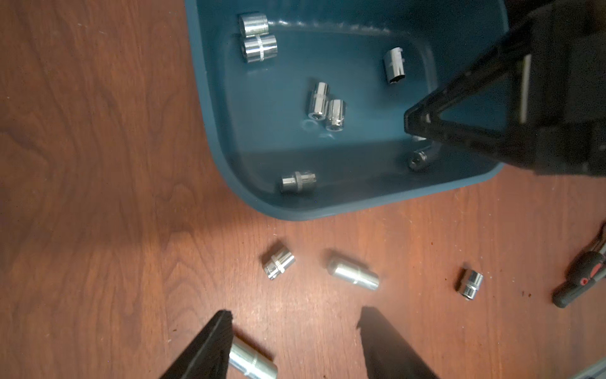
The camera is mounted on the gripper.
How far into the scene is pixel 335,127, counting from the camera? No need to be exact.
About 0.19 metres.
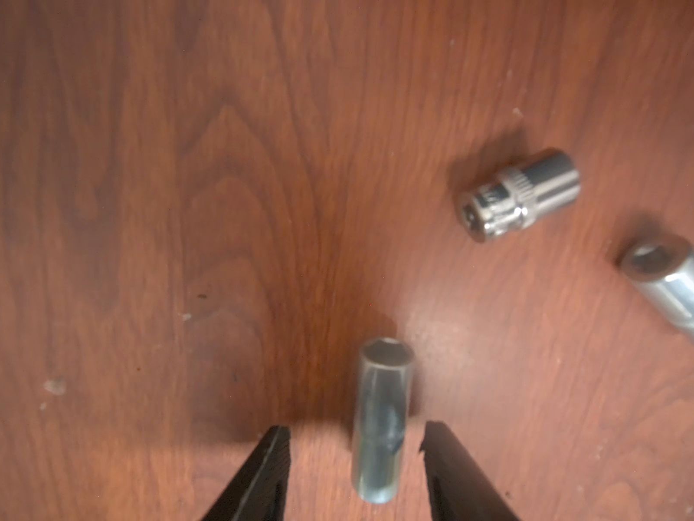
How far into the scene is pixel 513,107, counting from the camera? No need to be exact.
About 0.08 metres.
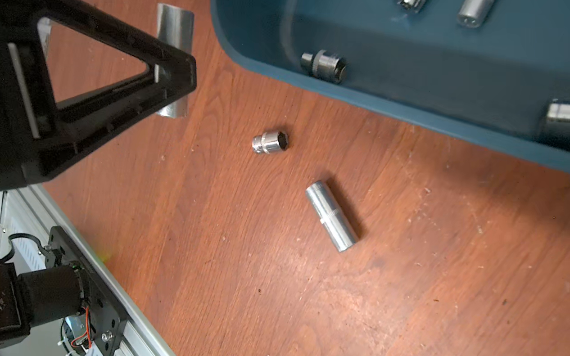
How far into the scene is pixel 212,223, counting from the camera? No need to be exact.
About 0.28 metres.
